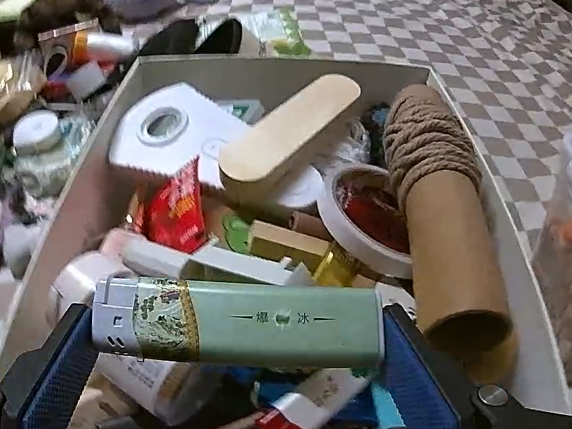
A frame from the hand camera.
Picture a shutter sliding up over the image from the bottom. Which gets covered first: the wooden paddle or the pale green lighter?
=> the pale green lighter
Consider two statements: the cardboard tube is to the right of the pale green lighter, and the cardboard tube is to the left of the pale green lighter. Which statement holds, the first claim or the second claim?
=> the first claim
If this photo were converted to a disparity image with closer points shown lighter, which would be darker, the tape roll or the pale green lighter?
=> the tape roll
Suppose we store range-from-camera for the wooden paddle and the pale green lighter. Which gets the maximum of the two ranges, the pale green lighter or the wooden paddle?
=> the wooden paddle
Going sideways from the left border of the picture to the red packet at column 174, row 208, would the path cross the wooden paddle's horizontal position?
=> no
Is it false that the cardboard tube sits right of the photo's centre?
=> no
